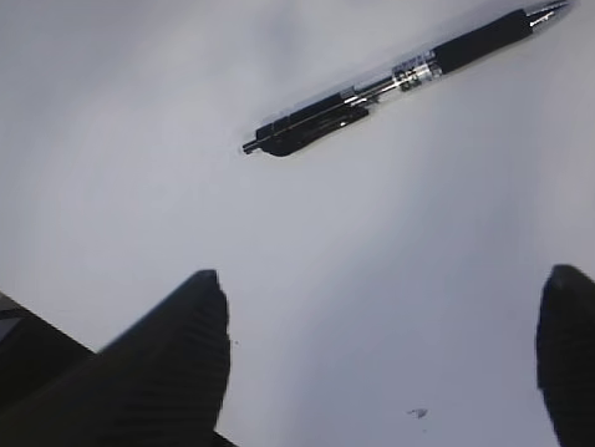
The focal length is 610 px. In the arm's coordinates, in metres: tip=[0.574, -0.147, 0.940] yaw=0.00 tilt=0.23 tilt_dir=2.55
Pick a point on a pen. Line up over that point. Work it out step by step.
Pen: pixel (347, 106)
Spot straight below the gripper: (437, 117)
Error right in the picture ≈ -0.037 m
Error up in the picture ≈ 0.006 m
Picture right, in the arm's axes = (cos(yaw), sin(yaw)) = (cos(0.00), sin(0.00)) = (1.000, 0.000)
Picture up, in the arm's axes = (-sin(yaw), cos(yaw)) = (0.000, 1.000)
Move = error right * picture right + error up * picture up = -0.037 * (1.000, 0.000) + 0.006 * (0.000, 1.000) = (-0.037, 0.006) m
Target = tip + move = (0.574, -0.147) + (-0.037, 0.006) = (0.537, -0.141) m
Distance to move = sqrt((-0.037)^2 + 0.006^2) = 0.037 m
Already lined up (within 0.02 m)? 0.037 >= 0.02, so no
